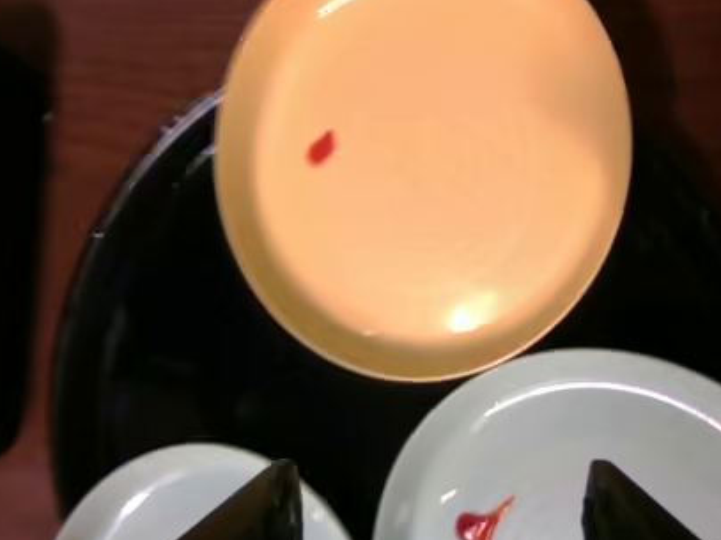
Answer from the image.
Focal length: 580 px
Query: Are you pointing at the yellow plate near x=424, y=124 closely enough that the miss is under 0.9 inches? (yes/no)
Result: no
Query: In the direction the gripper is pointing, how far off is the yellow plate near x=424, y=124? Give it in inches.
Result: It's 7.3 inches.
